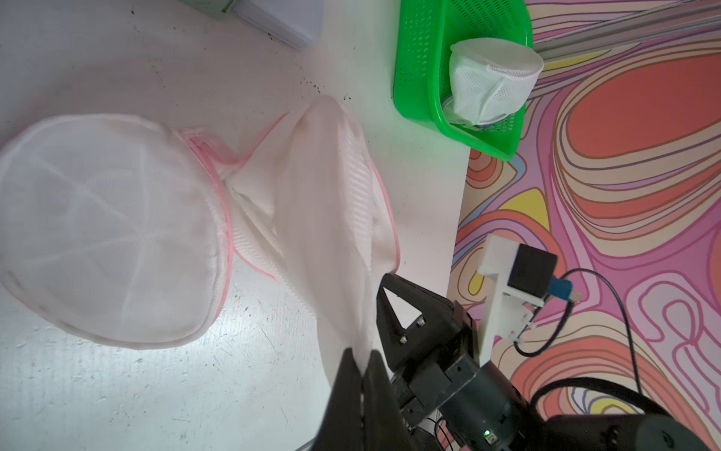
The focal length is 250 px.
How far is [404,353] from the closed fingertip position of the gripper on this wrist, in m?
0.130

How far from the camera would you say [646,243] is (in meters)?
0.459

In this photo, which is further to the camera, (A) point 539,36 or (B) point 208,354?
(A) point 539,36

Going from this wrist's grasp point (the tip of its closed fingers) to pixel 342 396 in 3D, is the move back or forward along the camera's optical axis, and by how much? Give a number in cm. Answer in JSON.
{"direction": "back", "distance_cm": 2.5}

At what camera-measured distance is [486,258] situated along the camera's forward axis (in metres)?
0.195

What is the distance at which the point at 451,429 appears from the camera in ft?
0.645

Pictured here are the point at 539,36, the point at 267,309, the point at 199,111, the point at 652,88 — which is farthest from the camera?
the point at 539,36

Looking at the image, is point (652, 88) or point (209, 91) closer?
point (209, 91)

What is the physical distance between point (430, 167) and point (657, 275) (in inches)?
17.31

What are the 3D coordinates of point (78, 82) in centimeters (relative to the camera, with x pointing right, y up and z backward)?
(-19.6, 9.0, -17.3)

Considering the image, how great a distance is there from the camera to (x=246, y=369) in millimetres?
295

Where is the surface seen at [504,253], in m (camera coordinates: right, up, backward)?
(0.108, -0.022, -0.191)

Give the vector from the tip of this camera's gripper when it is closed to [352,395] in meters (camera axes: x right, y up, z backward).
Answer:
(-0.003, 0.005, 0.025)

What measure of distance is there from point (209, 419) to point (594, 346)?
672mm

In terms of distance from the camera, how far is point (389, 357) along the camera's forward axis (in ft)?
0.697

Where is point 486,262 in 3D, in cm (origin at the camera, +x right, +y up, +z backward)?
(9.6, -2.9, -19.5)

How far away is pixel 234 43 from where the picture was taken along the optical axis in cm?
23.6

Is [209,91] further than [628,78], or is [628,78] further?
[628,78]

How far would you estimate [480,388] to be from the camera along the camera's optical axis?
17.9 cm

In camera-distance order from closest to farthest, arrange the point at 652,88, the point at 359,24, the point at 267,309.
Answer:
the point at 267,309
the point at 359,24
the point at 652,88

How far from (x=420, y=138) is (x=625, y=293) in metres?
0.477

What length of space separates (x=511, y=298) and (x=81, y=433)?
1.166 feet

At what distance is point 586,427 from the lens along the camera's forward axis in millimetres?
150

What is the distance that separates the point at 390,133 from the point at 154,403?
0.417 metres

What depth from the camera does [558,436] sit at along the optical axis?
16.1 cm

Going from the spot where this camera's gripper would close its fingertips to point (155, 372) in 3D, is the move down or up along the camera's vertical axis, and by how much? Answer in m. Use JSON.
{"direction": "down", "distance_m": 0.079}

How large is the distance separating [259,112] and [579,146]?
63.5 centimetres
